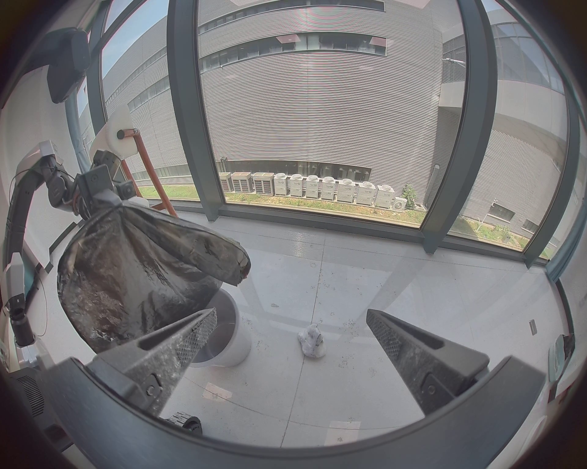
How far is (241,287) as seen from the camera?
2.210ft

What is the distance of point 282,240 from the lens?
874 mm

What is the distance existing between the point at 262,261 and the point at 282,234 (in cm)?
21.3

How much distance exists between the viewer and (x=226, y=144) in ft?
2.72

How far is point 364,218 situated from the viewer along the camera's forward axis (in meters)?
0.91

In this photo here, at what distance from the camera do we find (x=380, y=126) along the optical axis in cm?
60.5

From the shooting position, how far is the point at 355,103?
0.56 m

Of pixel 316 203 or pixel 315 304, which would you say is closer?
pixel 315 304

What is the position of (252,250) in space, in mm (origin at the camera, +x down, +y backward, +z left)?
(85, -829, 218)

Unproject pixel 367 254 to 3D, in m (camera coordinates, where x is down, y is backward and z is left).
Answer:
(0.100, -0.777, -0.391)

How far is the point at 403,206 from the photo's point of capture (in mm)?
816

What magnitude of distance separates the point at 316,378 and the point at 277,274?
45.0 cm

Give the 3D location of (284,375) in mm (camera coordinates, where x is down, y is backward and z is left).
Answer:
(465, -419, 27)

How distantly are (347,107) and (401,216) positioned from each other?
66.7 cm

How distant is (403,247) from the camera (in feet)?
2.60

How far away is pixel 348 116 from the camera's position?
24.30 inches

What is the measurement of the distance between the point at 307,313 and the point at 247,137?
935 mm

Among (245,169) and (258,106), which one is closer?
(258,106)

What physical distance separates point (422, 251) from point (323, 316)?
702 millimetres

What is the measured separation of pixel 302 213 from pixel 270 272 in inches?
16.71
